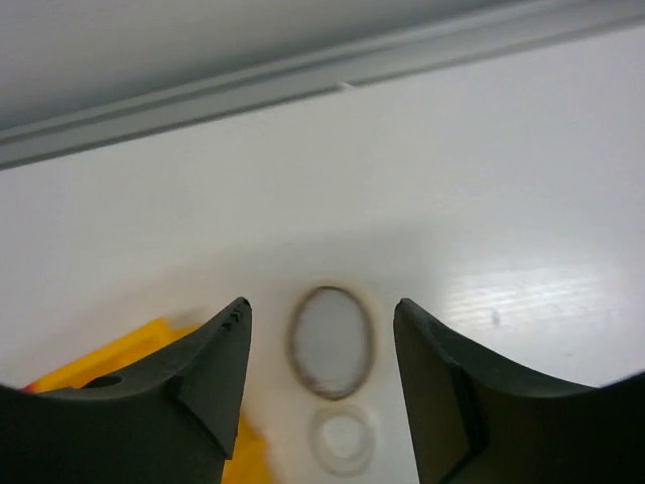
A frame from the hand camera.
**Question:** How far does the point at 485,23 lie from the point of view of this shot?
**Answer:** 13.9in

**Question:** Hey, which is nearer the camera, the point at 621,194 or the point at 325,110?
**Answer:** The point at 621,194

**Question:** Which is the more distant of the point at 382,160 and the point at 166,463?
**Answer:** The point at 382,160

